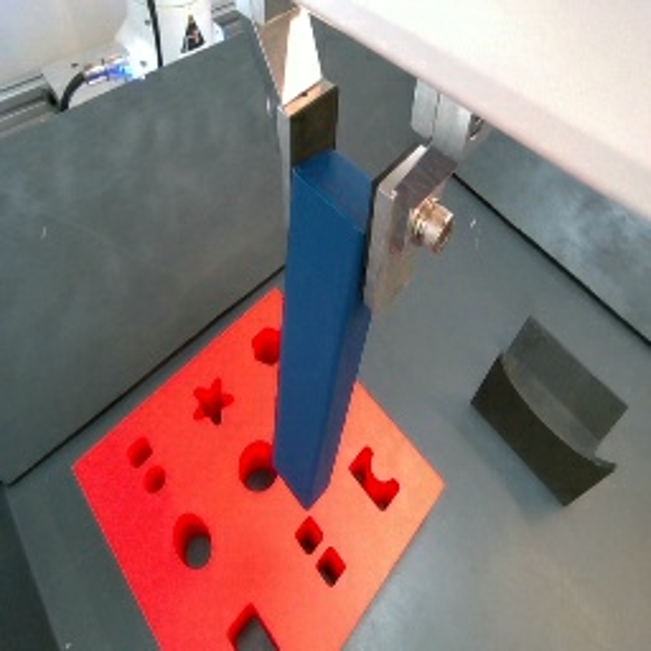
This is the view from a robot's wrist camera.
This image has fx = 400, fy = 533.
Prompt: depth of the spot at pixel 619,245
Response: Around 508 millimeters

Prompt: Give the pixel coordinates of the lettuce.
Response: Not in the image

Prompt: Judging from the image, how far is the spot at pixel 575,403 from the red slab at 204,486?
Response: Around 400 millimeters

